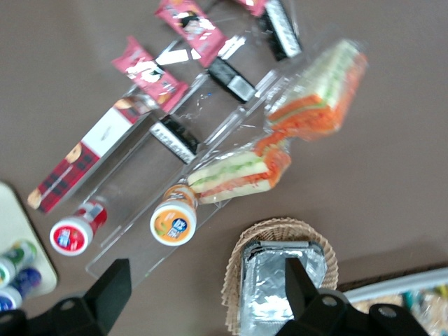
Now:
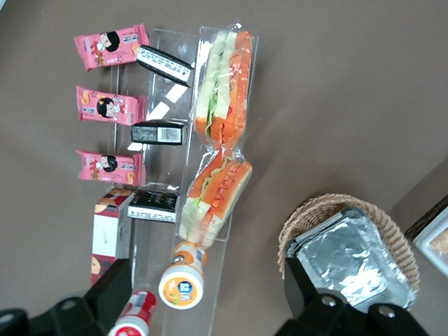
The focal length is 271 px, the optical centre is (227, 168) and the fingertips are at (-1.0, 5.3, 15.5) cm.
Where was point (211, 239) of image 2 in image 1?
[224, 198]
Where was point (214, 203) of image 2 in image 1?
[269, 171]
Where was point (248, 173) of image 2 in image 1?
[288, 165]
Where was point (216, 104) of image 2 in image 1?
[332, 95]
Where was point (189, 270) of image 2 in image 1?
[192, 213]
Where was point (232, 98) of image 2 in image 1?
[341, 99]
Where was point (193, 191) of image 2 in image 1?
[258, 150]
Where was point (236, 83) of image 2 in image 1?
[347, 89]
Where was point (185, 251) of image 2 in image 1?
[187, 195]
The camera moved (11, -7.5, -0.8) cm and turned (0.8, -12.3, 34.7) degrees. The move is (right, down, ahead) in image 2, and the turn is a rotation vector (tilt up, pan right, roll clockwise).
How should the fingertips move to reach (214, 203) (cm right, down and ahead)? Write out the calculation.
Same point in image 1: (269, 171)
Lens distortion: small
Corrected for the turn = (269, 171) rotated by (-0.8, 12.3, -34.7) degrees = (323, 131)
Disparity in x = 323 - 214 = 109 px
Pixels from centre = 323 - 227 = 96 px
Depth = (focal length * move right - pixels from centre * move ahead) / disparity = (271 * 11 - 96 * (-0.8)) / 109 = (2981 - (-76.8)) / 109 = 3057.8 / 109 = 28.1 cm
Right of the camera = (x - centre x) * depth / focal length = (214 - 227) * 28.1 / 271 = -1.3 cm
Down from the camera = (y - centre y) * depth / focal length = (203 - 168) * 28.1 / 271 = 3.6 cm
From the fingertips = (right, down, depth) - fingertips = (-1.3, 3.6, 28.1) - (-1.0, 5.3, 15.5) = (-0.3, -1.7, 12.6) cm
Would the fingertips close on that exact spot? no
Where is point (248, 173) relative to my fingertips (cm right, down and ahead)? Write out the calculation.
Same point in image 1: (288, 165)
Lens distortion: small
Corrected for the turn = (288, 165) rotated by (-0.8, 12.3, -34.7) degrees = (337, 114)
Disparity in x = 337 - 248 = 89 px
Pixels from centre = 337 - 227 = 110 px
Depth = (focal length * move right - pixels from centre * move ahead) / disparity = (271 * 11 - 110 * (-0.8)) / 89 = (2981 - (-88)) / 89 = 3069 / 89 = 34.5 cm
Right of the camera = (x - centre x) * depth / focal length = (248 - 227) * 34.5 / 271 = 2.7 cm
Down from the camera = (y - centre y) * depth / focal length = (173 - 168) * 34.5 / 271 = 0.6 cm
From the fingertips = (right, down, depth) - fingertips = (2.7, 0.6, 34.5) - (-1.0, 5.3, 15.5) = (3.7, -4.7, 19.0) cm
Would the fingertips close on that exact spot? no
